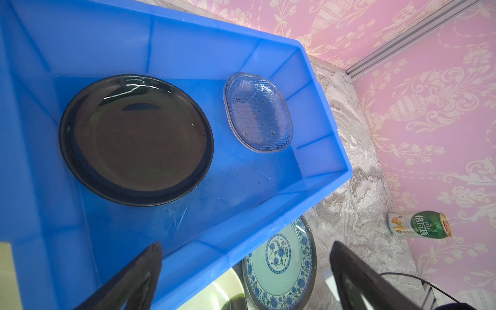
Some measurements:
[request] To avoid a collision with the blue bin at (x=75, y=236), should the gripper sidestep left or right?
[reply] right
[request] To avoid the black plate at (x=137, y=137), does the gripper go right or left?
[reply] right
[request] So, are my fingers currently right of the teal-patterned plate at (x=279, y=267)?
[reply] no
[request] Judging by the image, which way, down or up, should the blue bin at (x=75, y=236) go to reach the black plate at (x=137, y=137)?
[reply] up
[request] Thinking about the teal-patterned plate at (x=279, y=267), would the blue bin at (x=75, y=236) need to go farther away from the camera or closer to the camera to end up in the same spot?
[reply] farther
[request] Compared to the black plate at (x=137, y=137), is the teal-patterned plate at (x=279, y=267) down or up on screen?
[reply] down
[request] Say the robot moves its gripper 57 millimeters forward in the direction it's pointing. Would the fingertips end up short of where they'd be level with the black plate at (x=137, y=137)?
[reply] yes
